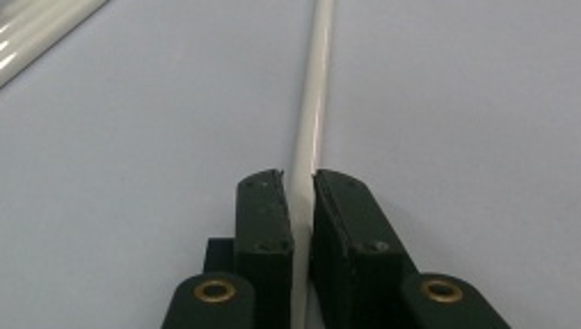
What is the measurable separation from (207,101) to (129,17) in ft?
0.146

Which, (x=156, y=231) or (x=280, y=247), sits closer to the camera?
(x=280, y=247)

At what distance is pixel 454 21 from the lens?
15.3 centimetres

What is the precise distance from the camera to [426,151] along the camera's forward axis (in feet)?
0.415

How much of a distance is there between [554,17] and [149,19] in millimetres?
122

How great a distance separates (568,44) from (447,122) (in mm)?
48

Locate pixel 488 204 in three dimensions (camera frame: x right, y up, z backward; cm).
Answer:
(4.6, -0.9, -11.9)

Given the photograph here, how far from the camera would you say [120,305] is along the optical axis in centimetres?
10.3

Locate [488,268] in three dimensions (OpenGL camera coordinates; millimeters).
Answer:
(43, -23, -110)

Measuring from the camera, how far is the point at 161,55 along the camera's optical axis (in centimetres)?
14.4

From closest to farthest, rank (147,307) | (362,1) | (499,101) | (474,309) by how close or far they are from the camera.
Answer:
1. (474,309)
2. (147,307)
3. (499,101)
4. (362,1)

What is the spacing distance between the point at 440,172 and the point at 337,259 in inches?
2.14

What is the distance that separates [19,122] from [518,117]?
0.434 ft

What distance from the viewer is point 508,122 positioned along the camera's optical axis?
132 mm

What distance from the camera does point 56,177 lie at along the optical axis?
4.75 inches

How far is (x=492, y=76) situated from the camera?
14.1cm

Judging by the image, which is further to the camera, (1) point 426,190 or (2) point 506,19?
(2) point 506,19

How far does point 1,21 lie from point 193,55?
61 millimetres

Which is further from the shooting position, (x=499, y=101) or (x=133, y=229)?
(x=499, y=101)

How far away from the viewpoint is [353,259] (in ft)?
0.239

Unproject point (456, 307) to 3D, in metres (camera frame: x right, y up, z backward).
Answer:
(0.022, -0.019, -0.066)

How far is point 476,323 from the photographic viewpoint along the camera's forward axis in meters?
0.063

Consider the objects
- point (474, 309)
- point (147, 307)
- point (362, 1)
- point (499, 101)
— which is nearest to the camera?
point (474, 309)
